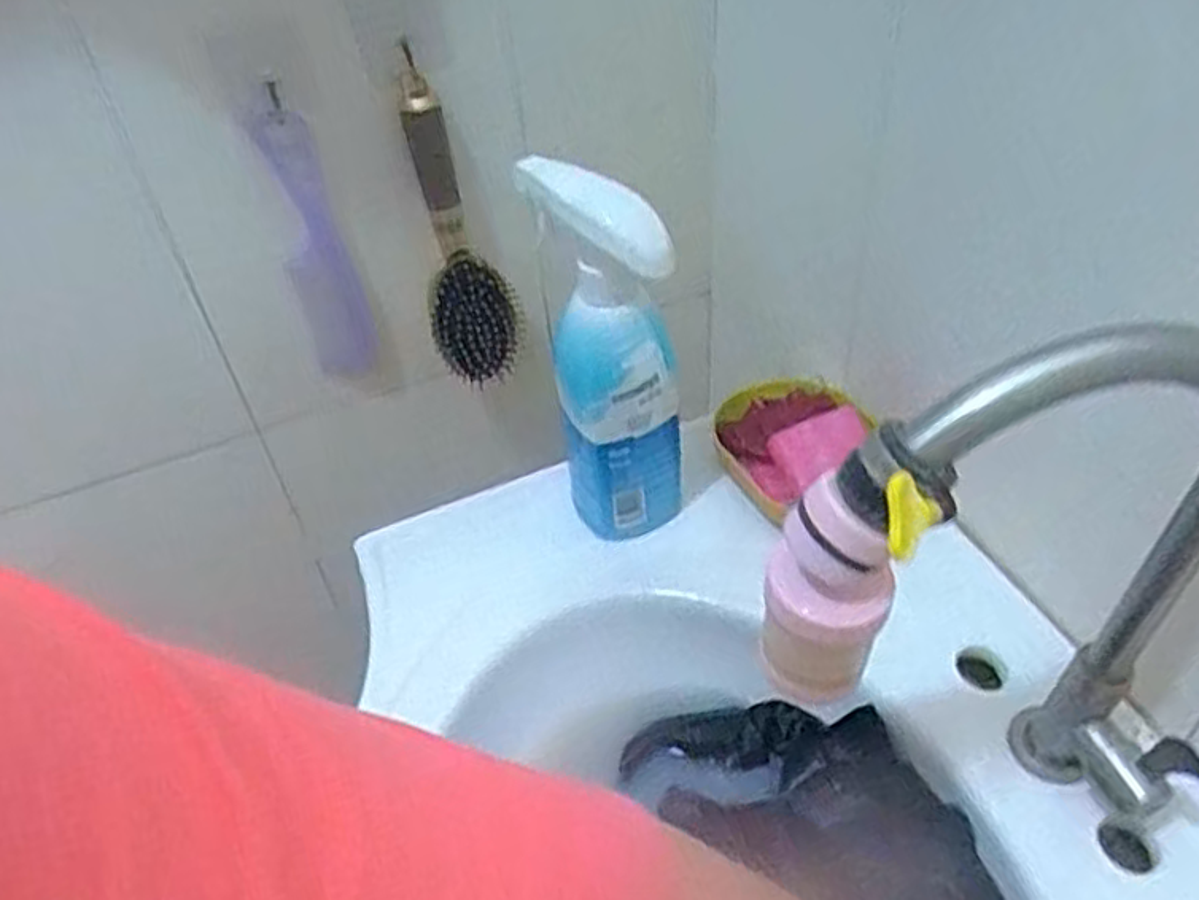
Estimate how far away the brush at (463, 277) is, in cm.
67.3
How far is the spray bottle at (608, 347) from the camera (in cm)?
55.5
